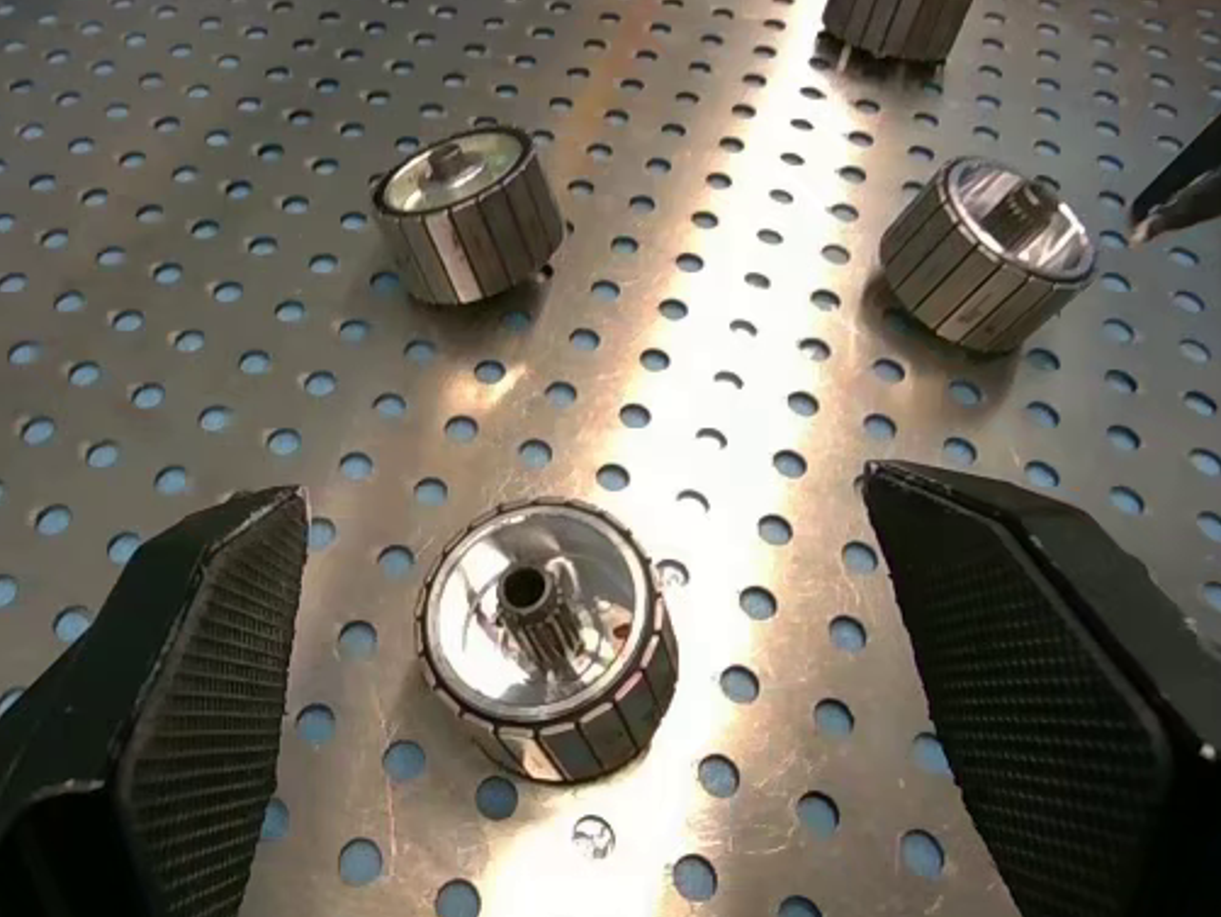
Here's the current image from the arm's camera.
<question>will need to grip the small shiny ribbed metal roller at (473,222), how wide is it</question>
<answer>3.3cm</answer>
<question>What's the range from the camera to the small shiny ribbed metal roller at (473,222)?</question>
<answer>18.3cm</answer>
